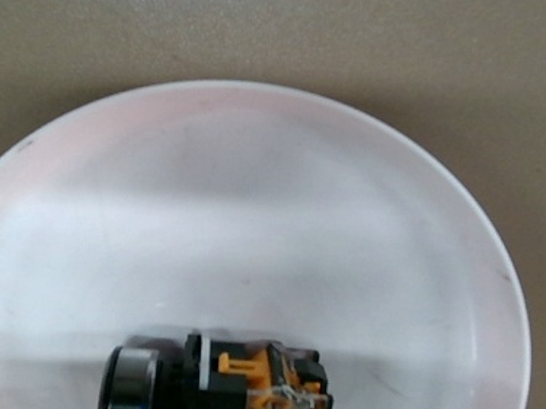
Operator: depth of pixel x=437, y=16
Robot: About 0.162 metres
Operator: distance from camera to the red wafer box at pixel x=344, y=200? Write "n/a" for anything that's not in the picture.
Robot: n/a
Operator: is there a pink plate here
(Y/N)
Robot: Y
